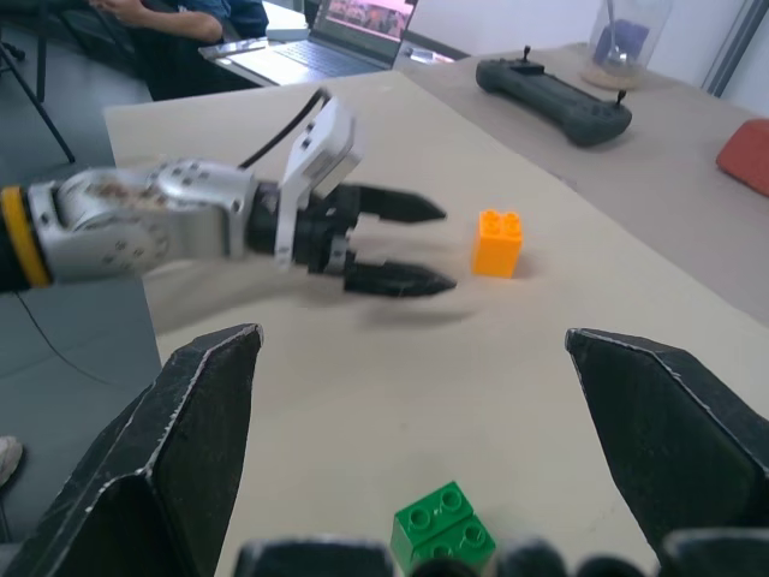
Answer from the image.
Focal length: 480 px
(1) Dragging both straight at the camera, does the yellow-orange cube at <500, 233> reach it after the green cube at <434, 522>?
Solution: yes
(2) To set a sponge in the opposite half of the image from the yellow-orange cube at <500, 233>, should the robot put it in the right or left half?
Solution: left
